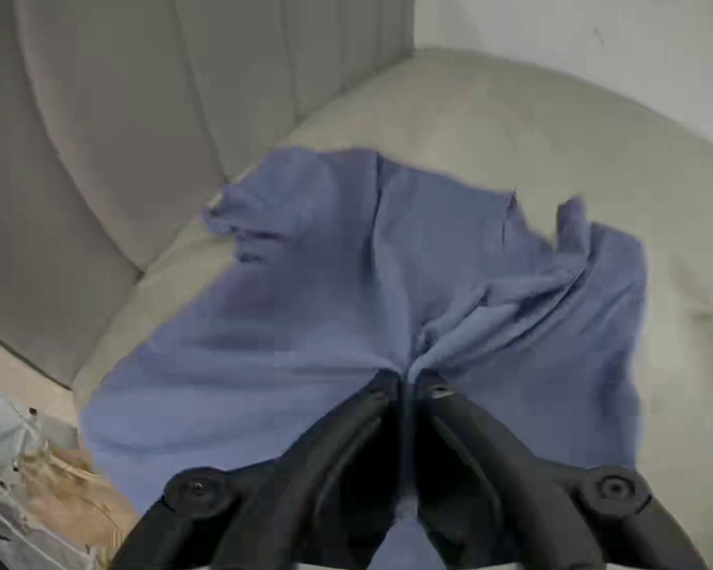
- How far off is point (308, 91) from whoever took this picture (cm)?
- 40.1 centimetres
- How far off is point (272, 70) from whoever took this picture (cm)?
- 31.8 centimetres
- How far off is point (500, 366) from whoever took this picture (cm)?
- 18.3 centimetres
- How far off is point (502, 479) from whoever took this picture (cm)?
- 5.1 centimetres
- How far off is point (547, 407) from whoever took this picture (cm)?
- 16.2 centimetres
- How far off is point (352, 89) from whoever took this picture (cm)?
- 49.3 centimetres
